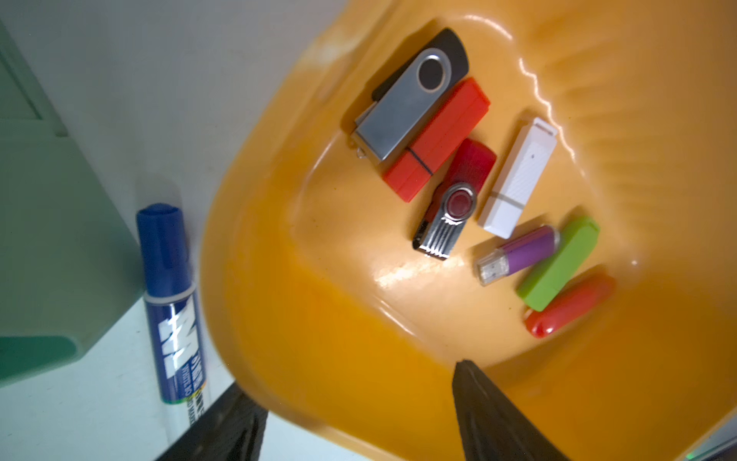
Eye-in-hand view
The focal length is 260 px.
move to the white usb flash drive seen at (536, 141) in tool frame (mm): right by 75, then up by 68, then forward by 56
sideways move to the blue marker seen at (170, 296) (mm): left by 80
depth reading for the blue marker (mm): 105
